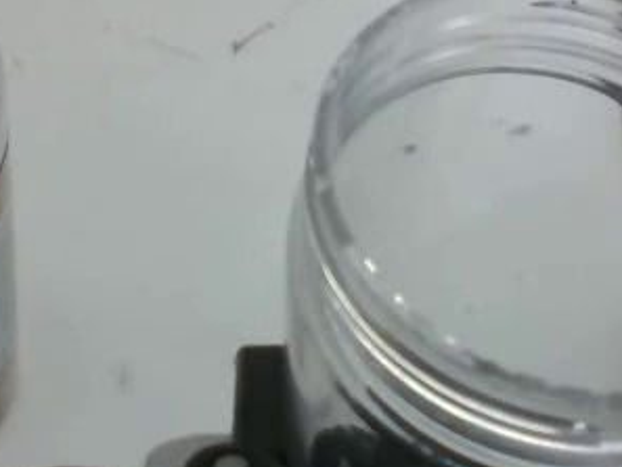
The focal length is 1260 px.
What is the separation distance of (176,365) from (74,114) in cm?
10.1

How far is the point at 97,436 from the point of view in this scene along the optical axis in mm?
346

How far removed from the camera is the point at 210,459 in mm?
145

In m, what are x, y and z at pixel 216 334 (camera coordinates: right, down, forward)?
(-0.028, 0.030, 0.372)

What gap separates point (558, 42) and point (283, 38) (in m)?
0.27

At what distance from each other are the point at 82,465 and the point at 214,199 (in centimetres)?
10.2

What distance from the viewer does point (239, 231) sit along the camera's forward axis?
397 mm

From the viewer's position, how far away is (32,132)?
1.338 feet

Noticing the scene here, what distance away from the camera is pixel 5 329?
0.31 m

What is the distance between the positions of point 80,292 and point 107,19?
11.6cm

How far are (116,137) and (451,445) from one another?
0.914ft

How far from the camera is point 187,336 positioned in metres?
0.37

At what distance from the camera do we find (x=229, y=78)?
436mm

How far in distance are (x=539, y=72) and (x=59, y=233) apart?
22.6 cm

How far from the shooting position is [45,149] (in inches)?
15.93

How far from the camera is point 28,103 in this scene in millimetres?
415

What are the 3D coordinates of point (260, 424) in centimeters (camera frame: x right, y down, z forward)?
(-0.7, 2.5, 16.4)

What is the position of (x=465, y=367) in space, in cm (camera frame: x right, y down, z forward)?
(1.8, 1.6, 14.7)
